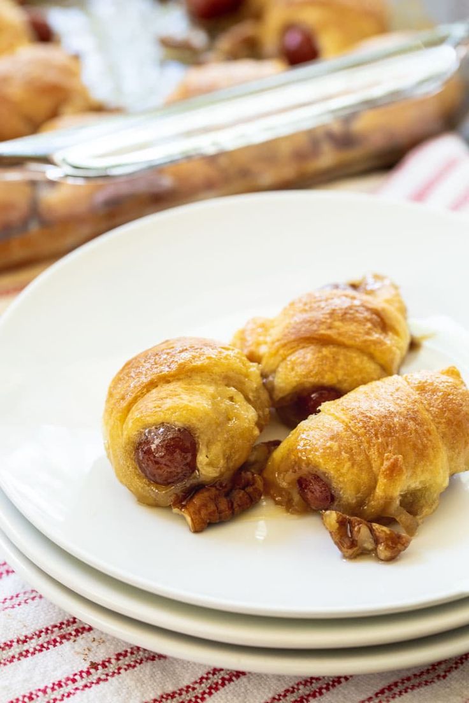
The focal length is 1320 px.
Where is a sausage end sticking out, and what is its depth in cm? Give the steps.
Position in the image: (306, 405)
Edges: (280, 418), (335, 390)
Size in the image = √((335 - 280)² + (418 - 390)²) = 62 px
Actual size ≈ 2.0 cm
Distance from the camera = focal length × actual size / size in the image = 1320 × 2.0 / 62 = 42.6 cm
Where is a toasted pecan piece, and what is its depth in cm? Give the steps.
Position in the image: (227, 492)
Edges: (188, 523), (279, 443)
Size in the image = √((279 - 188)² + (523 - 443)²) = 121 px
Actual size ≈ 3.5 cm
Distance from the camera = focal length × actual size / size in the image = 1320 × 3.5 / 121 = 38.2 cm
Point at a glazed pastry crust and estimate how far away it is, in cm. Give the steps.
Position in the image: (330, 339)
Edges: (248, 357), (404, 316)
Size in the image = √((404 - 248)² + (357 - 316)²) = 161 px
Actual size ≈ 5.2 cm
Distance from the camera = focal length × actual size / size in the image = 1320 × 5.2 / 161 = 42.6 cm
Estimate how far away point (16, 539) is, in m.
0.376
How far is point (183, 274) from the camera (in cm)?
50.1
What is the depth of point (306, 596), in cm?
35.4
